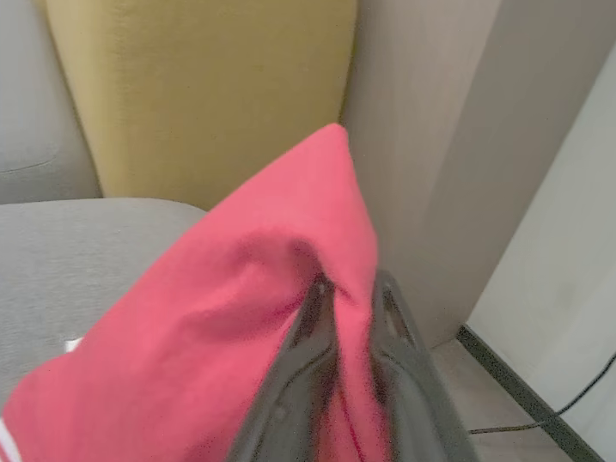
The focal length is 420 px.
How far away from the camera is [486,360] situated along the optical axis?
803mm

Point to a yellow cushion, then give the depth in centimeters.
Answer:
[186, 53], 46.8 centimeters

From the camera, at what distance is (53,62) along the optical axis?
2.755 ft

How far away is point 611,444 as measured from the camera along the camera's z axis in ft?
1.981

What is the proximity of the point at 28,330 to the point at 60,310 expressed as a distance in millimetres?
24

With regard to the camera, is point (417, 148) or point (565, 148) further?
point (565, 148)

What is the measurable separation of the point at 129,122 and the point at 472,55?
38.6 centimetres

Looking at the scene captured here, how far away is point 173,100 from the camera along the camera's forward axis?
1.606 ft

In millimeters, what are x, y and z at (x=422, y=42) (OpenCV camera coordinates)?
(133, -220, 492)

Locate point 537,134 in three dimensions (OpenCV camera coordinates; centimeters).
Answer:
(31.5, -13.4, 56.1)

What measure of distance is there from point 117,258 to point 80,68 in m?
0.336

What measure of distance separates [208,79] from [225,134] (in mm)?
68

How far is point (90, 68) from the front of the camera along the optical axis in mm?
522

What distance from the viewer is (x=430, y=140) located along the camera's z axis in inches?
20.00

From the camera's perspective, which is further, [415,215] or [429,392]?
[415,215]

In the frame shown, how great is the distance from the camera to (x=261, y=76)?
516 millimetres

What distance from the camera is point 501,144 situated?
20.97 inches

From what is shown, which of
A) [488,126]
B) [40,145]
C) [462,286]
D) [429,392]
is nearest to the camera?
[429,392]
